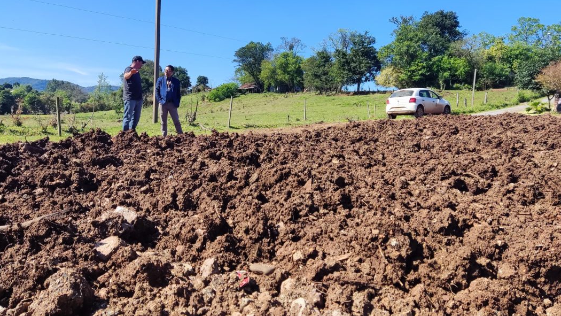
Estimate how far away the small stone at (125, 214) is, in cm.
342.0
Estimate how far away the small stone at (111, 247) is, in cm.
292.0
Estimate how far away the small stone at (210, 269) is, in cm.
271.1
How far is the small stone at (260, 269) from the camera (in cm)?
277.3
